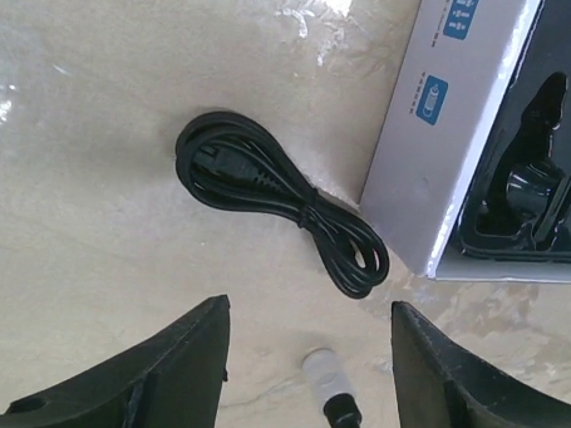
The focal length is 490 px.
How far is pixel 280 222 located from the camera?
218mm

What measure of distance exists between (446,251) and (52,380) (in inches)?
7.03

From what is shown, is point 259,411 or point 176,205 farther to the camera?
point 259,411

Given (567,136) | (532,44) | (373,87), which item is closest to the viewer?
(532,44)

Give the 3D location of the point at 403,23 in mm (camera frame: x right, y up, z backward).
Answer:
(47, 76, -192)

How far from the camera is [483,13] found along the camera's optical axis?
0.150 m

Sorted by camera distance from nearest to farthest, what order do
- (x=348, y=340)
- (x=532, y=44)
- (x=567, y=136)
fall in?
(x=532, y=44)
(x=567, y=136)
(x=348, y=340)

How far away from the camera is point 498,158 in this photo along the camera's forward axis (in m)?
0.167

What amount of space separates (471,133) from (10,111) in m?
0.151

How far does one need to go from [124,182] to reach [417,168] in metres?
0.110

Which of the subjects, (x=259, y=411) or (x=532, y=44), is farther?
(x=259, y=411)

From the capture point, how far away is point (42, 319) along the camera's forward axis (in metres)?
0.208

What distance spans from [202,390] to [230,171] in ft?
0.303

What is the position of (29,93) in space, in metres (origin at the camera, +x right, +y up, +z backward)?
(-0.084, 0.040, -0.170)

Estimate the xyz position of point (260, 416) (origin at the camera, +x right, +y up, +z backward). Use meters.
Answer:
(-0.014, -0.112, -0.270)

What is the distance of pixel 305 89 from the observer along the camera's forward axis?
194mm

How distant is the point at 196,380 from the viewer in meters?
0.114

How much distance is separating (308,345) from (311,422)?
6.2 centimetres

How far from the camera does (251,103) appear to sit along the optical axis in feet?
0.627

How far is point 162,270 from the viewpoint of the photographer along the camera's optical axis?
213 mm

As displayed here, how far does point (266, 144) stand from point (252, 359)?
11.8 centimetres

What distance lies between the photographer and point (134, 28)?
170 millimetres

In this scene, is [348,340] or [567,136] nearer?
[567,136]
